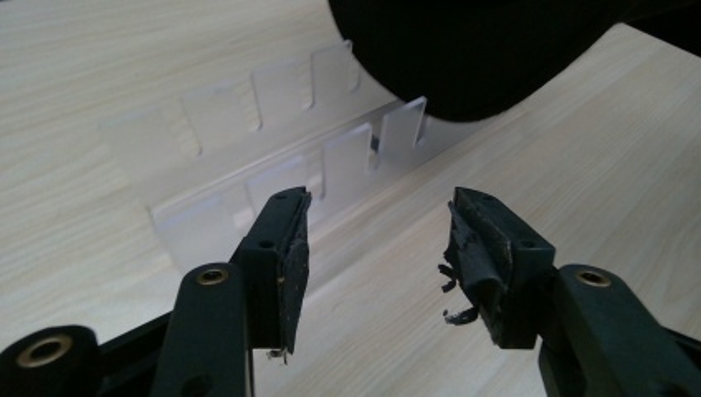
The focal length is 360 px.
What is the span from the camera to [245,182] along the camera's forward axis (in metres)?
0.145

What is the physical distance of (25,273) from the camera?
0.191 m

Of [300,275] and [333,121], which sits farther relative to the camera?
[333,121]

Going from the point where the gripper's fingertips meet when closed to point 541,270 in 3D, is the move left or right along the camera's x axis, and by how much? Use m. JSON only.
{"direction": "right", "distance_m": 0.030}

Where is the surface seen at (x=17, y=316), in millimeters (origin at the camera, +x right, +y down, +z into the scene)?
(-166, 59, 178)

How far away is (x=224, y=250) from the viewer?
17.1 centimetres

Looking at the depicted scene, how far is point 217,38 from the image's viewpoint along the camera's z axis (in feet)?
1.127

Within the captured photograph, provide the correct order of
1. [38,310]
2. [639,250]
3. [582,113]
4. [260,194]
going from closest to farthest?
[260,194]
[38,310]
[639,250]
[582,113]

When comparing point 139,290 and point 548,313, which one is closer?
point 548,313

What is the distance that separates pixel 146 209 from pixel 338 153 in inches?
5.27

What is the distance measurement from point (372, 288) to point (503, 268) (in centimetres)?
13.5

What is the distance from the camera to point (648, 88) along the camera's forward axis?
1.203 ft

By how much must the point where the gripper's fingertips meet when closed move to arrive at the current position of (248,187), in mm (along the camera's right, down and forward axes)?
(-52, -12, 36)

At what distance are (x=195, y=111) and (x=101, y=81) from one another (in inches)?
6.55

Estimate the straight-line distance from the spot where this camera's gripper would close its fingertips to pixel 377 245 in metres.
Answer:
0.112

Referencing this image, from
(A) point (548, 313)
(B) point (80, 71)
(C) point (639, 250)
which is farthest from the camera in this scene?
(B) point (80, 71)

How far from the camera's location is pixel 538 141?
0.298m

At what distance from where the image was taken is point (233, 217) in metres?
0.156

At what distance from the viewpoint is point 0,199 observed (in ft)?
0.712

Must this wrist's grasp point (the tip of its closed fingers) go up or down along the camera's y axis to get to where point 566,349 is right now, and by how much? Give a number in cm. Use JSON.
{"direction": "down", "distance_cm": 2.1}

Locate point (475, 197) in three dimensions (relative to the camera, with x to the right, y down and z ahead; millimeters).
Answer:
(33, 0, 96)

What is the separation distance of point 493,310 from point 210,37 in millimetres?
362

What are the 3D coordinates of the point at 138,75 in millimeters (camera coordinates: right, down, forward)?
(-179, -104, 299)

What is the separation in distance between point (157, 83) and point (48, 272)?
17.0cm

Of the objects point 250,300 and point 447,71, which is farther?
point 447,71

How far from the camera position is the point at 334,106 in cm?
25.7

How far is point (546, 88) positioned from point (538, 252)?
33.7 cm
